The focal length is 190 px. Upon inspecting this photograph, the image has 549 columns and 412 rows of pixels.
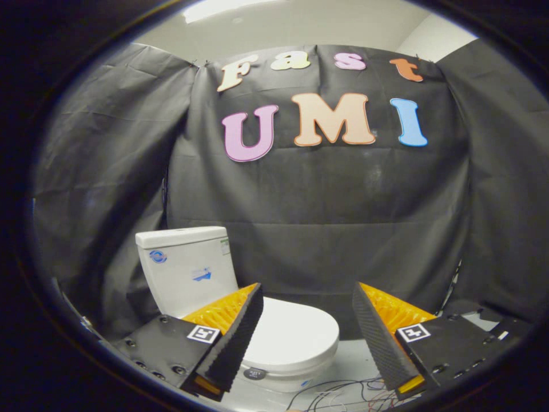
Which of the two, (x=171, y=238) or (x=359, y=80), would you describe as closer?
(x=171, y=238)

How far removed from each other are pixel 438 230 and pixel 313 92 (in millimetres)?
910

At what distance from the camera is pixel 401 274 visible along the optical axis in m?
0.629

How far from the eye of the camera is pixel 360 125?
2.158 feet

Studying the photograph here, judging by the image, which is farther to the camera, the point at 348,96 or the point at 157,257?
the point at 348,96

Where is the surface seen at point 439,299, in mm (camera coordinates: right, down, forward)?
(792, 545, 541)

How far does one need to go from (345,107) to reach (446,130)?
1.753 feet

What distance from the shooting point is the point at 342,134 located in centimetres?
68.5

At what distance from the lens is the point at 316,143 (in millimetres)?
716

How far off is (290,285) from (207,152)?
2.727 feet

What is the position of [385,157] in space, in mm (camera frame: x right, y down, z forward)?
(442, -237, 649)

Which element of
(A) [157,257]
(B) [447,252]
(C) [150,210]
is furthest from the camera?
(C) [150,210]

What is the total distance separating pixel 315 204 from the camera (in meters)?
0.746

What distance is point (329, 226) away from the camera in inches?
28.98

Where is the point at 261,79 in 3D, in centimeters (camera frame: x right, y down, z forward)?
(-11.4, -76.6, 77.6)

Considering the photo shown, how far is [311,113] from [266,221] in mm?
573

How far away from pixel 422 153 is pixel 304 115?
556mm

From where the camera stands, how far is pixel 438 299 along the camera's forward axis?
0.544m

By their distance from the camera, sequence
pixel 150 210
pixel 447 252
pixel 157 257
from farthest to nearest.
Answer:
pixel 150 210
pixel 447 252
pixel 157 257

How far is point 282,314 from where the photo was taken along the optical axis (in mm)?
470

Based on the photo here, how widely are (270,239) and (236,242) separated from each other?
0.168 m

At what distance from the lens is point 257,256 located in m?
0.820
